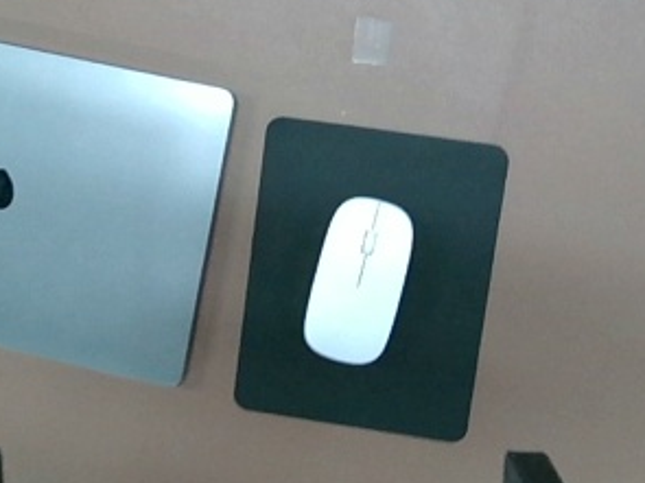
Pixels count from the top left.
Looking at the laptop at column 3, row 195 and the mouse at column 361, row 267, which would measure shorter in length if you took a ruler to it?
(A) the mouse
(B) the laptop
A
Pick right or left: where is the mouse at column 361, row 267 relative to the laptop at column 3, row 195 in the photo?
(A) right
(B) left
A
